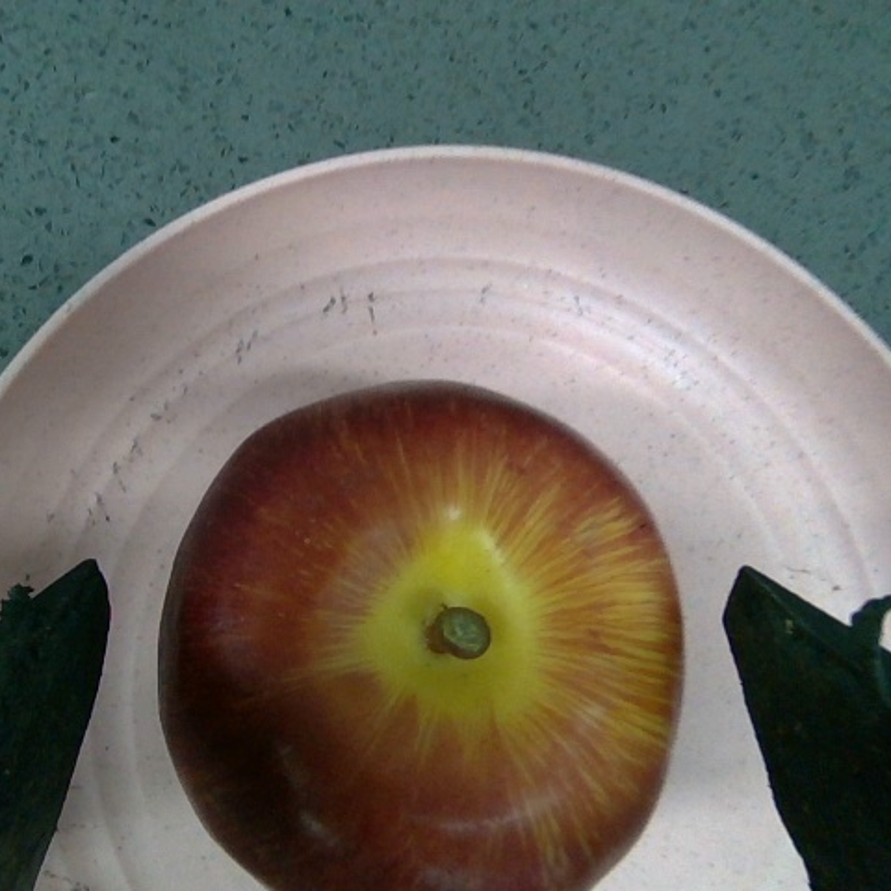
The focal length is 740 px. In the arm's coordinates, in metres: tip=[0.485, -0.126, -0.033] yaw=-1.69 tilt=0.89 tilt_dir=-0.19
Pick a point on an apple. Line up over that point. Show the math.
Apple: pixel (420, 645)
Going straight down, the gripper lands at: (416, 591)
Error right in the image: about -0.002 m
Error up in the image: about -0.009 m
Image right, in the arm's axes = (cos(yaw), sin(yaw)) = (cos(-1.69), sin(-1.69)) = (-0.119, -0.993)
Image up, in the arm's axes = (-sin(yaw), cos(yaw)) = (0.993, -0.119)
Move = error right * image right + error up * image up = -0.002 * (-0.119, -0.993) + (-0.009) * (0.993, -0.119) = (-0.009, 0.003) m
New position = tip + move = (0.485, -0.126) + (-0.009, 0.003) = (0.476, -0.123) m
Distance to move = sqrt((-0.009)^2 + 0.003^2) = 0.009 m
Lined up before moving (within 0.02 m)? 0.009 < 0.02, so yes
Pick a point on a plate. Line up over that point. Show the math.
Plate: pixel (559, 283)
Going straight down, the gripper lands at: (416, 591)
Error right in the image: about 0.045 m
Error up in the image: about 0.081 m
Image right, in the arm's axes = (cos(yaw), sin(yaw)) = (cos(-1.69), sin(-1.69)) = (-0.119, -0.993)
Image up, in the arm's axes = (-sin(yaw), cos(yaw)) = (0.993, -0.119)
Move = error right * image right + error up * image up = 0.045 * (-0.119, -0.993) + 0.081 * (0.993, -0.119) = (0.075, -0.054) m
New position = tip + move = (0.485, -0.126) + (0.075, -0.054) = (0.560, -0.180) m
Distance to move = sqrt(0.075^2 + (-0.054)^2) = 0.092 m
Lined up before moving (within 0.02 m)? 0.092 >= 0.02, so no
